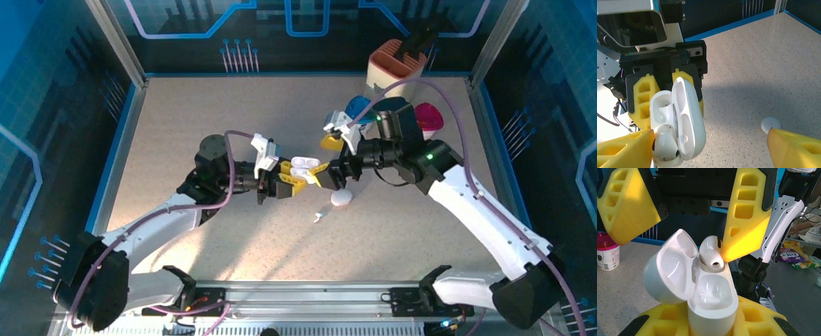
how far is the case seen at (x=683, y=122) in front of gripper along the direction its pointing 0.6 centimeters more.
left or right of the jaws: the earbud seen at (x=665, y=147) My answer: left.
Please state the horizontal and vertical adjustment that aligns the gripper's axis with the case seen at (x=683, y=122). Go 2.0 centimeters to the left and 0.6 centimeters up.
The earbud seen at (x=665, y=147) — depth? 8.9 centimeters.
